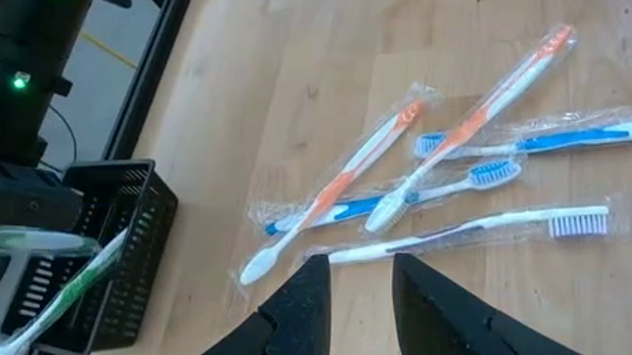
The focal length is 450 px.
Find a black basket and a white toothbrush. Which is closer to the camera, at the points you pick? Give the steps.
Black basket: at (146, 201), depth ≈ 35.2 cm
White toothbrush: at (263, 262), depth ≈ 31.8 cm
Depths: 31.8 < 35.2
Closer to the camera: white toothbrush
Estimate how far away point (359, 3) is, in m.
0.40
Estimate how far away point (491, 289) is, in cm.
25.8
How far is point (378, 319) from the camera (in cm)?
27.9
